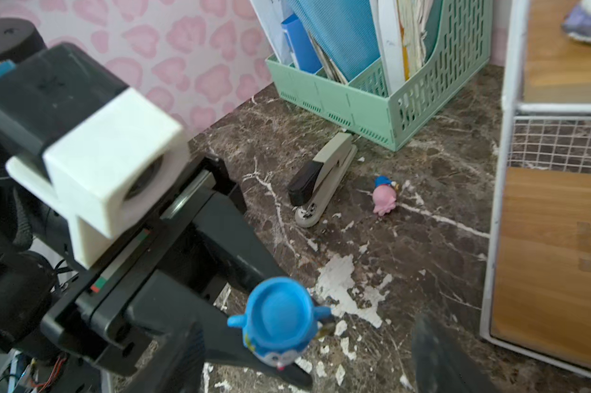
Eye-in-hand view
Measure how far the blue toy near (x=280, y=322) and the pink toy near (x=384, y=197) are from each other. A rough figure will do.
306mm or so.

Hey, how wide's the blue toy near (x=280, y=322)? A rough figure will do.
Probably around 26mm.

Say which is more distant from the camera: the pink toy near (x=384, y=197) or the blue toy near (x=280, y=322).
Probably the pink toy.

